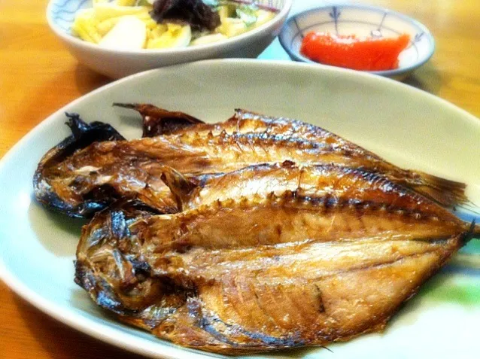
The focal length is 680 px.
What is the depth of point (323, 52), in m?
0.426
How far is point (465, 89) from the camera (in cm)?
42.3
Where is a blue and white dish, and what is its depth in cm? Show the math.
Pixel: (360, 28)
Endpoints: (287, 22), (434, 42)
Apparent span = sqrt((434 - 287)^2 + (42 - 22)^2) = 148 px
Physical span ≈ 10.0 cm
Distance = focal length * physical span / apparent span = 680 * 10.0 / 148 = 45.9 cm
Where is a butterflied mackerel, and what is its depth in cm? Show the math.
Pixel: (202, 159)
Endpoints: (37, 171), (461, 184)
Apparent span = sqrt((461 - 37)^2 + (184 - 171)^2) = 424 px
Physical span ≈ 21.0 cm
Distance = focal length * physical span / apparent span = 680 * 21.0 / 424 = 33.7 cm
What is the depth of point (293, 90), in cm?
38.9
